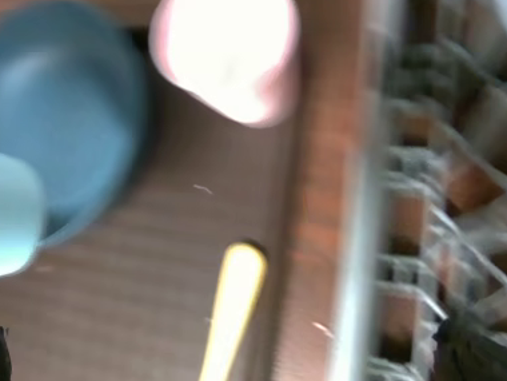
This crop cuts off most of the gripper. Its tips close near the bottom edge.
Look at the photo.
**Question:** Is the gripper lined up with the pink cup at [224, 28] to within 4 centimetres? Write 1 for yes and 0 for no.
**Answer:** 0

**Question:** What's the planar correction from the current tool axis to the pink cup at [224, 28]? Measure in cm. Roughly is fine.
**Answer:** Right 1 centimetre, up 6 centimetres.

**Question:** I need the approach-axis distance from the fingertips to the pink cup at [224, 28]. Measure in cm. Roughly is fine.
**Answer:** 22 centimetres.

